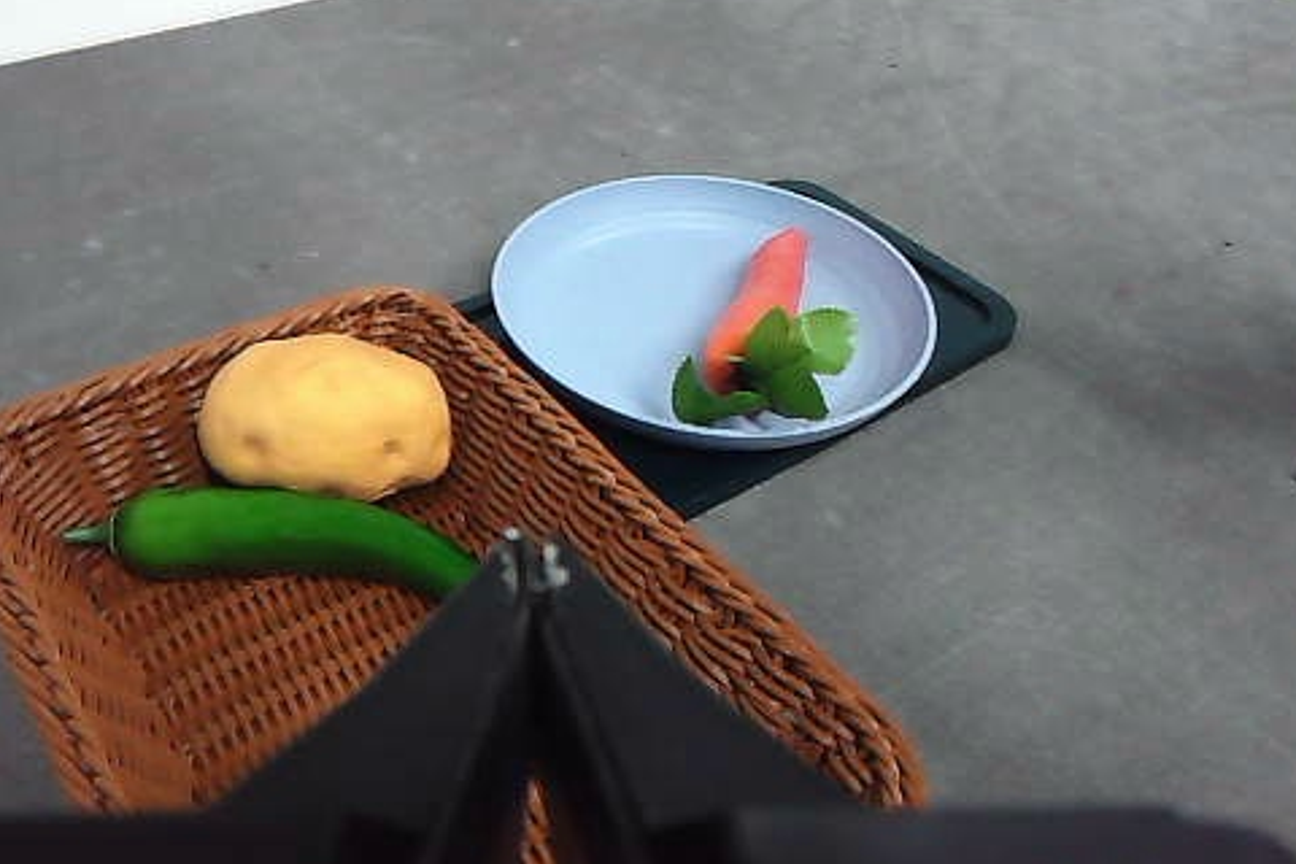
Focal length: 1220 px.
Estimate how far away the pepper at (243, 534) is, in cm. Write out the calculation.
True size ≈ 13.3 cm
Edge pixels: (94, 524), (465, 551)
Size in pixels = √((465 − 94)² + (551 − 524)²) = 372 px
Distance = focal length × true size ÷ size in pixels = 1220 × 13.3 ÷ 372 = 43.6 cm
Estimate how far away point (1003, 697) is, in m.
0.425
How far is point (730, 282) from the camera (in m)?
0.609
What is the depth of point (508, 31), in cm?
83.4
